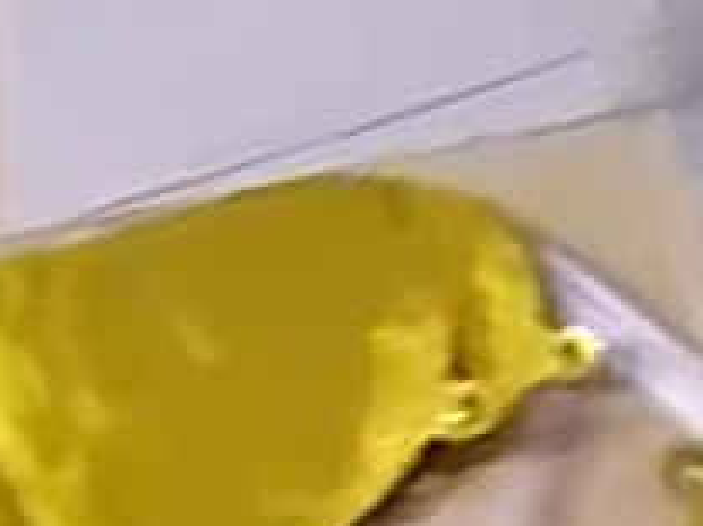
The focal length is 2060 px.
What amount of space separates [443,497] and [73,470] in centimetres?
9.0

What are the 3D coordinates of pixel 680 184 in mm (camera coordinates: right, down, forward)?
(87, -21, 542)

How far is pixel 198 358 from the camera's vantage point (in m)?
0.518

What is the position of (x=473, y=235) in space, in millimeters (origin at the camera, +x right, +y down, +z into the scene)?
(31, -7, 528)

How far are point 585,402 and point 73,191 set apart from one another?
0.166 metres

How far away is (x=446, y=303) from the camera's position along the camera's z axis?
1.686 feet

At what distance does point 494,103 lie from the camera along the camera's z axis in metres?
0.570

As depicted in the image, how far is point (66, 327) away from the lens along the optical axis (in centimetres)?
53.4

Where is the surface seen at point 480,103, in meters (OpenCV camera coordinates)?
(0.036, -0.044, 0.574)

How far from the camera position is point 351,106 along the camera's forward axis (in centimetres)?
59.0

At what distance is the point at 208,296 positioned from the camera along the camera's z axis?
530 millimetres

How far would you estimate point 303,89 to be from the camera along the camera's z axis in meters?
0.600

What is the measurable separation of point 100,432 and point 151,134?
0.114m

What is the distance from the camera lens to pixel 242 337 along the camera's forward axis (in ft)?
1.704

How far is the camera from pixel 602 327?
1.653 feet

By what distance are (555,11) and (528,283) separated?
0.373 feet

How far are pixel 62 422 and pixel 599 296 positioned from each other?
135mm
